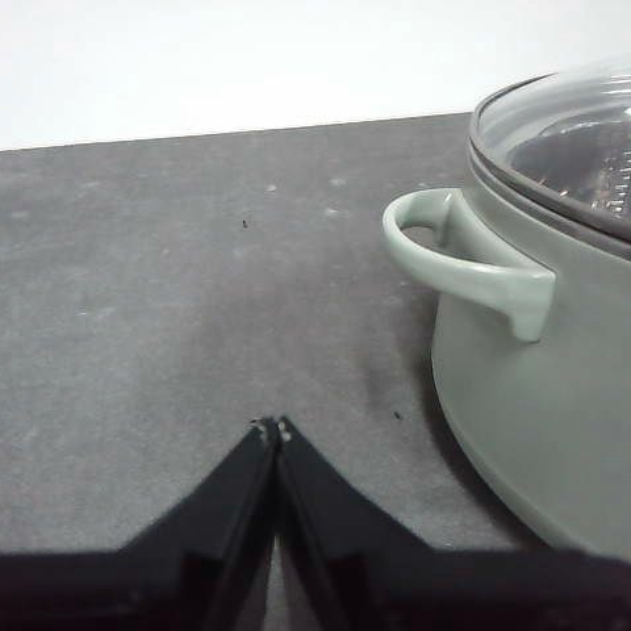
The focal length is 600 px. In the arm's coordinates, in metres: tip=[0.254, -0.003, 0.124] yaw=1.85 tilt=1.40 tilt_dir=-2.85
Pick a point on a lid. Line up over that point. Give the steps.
Lid: pixel (586, 141)
Spot straight below the gripper: below the picture
Error right in the picture ≈ 0.152 m
Error up in the picture ≈ 0.193 m
Picture right, in the arm's axes = (cos(yaw), sin(yaw)) = (cos(1.85), sin(1.85)) = (-0.276, 0.961)
Picture up, in the arm's axes = (-sin(yaw), cos(yaw)) = (-0.961, -0.276)
Move = error right · picture right + error up · picture up = 0.152 · (-0.276, 0.961) + 0.193 · (-0.961, -0.276) = (-0.227, 0.093) m
Goal = tip + move = (0.254, -0.003) + (-0.227, 0.093) = (0.027, 0.090) m
Length of the move = √((-0.227)² + 0.093²) = 0.245 m
Lined up before moving (within 0.02 m)? 0.245 ≥ 0.02, so no
